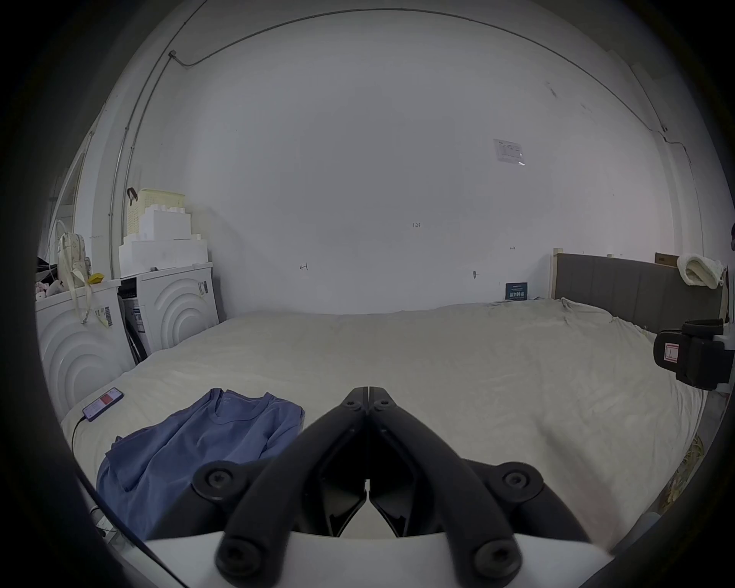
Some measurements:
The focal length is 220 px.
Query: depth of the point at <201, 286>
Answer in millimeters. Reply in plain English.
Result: The distance from the camera to the point at <201, 286> is 1019 millimeters.
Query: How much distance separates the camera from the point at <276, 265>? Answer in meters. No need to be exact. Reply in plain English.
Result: Measured from the camera, the point at <276, 265> is 1.22 meters away.
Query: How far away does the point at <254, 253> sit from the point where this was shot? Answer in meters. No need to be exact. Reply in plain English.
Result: The depth of the point at <254, 253> is 1.21 meters.
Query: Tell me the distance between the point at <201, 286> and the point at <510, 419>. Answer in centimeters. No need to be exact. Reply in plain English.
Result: The point at <201, 286> and the point at <510, 419> are 146 centimeters apart.
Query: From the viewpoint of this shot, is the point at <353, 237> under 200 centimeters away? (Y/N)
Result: Y
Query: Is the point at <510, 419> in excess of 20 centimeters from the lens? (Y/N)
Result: Y
